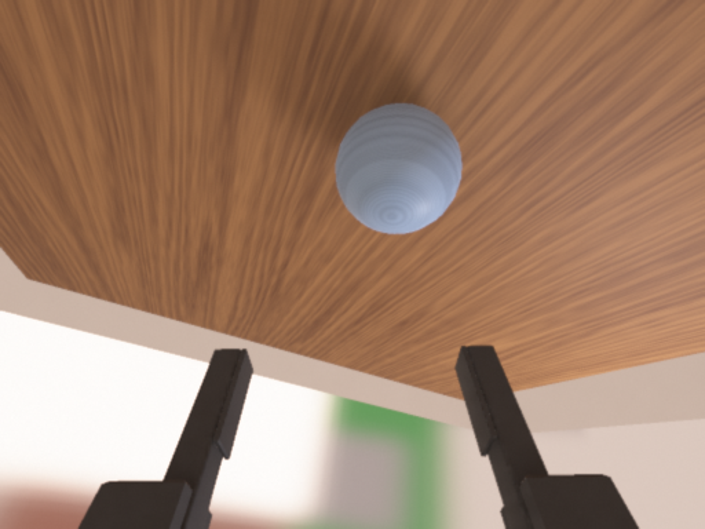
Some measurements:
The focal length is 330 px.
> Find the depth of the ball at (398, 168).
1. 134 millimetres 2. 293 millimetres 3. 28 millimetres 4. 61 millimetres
1
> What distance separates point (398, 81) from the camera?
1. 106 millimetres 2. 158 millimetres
2
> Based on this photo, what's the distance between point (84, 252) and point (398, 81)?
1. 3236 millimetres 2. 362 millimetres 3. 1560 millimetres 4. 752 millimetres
2
